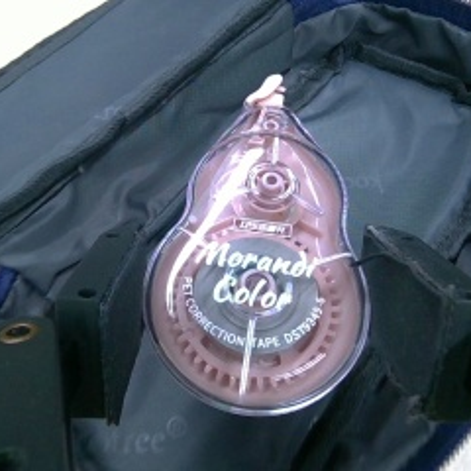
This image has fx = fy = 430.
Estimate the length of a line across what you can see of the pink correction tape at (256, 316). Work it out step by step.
Real size ≈ 4.4 cm
Edge pixels: (149, 270), (343, 231)
Size in the image = √((343 - 149)² + (270 - 231)²) = 198 px
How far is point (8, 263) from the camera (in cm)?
14.0
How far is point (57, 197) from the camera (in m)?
0.15
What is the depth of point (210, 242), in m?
0.09
